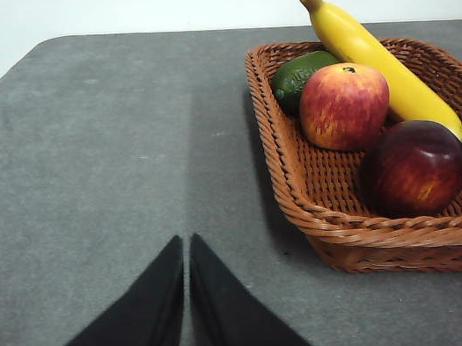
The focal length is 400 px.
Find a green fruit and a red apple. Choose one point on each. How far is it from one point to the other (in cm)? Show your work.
Green fruit: at (289, 80), depth ≈ 38.0 cm
Red apple: at (345, 97), depth ≈ 31.1 cm
Offset across the image ≈ 3.6 cm
Depth offset = 38.0 - 31.1 = 6.9 cm
Distance = √(offset across the image² + depth offset²) = √(3.6² + 6.9²) = 7.8 cm
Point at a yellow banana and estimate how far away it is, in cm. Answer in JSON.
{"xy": [340, 32], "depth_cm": 38.5}
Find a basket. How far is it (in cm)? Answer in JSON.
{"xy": [312, 178], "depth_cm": 31.6}
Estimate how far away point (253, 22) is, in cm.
69.5
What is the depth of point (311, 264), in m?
0.259
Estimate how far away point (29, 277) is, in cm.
26.0
